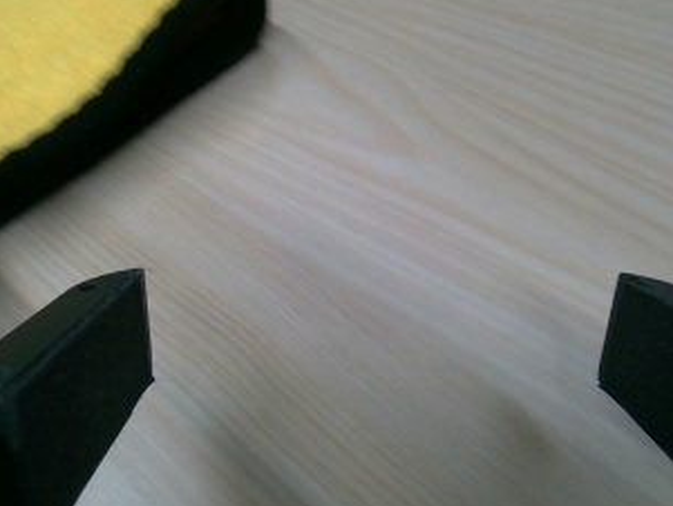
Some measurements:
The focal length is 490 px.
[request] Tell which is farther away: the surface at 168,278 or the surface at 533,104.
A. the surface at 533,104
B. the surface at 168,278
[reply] A
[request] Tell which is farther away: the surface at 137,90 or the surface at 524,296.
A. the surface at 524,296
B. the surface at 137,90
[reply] B
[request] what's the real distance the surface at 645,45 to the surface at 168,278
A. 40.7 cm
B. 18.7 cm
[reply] B
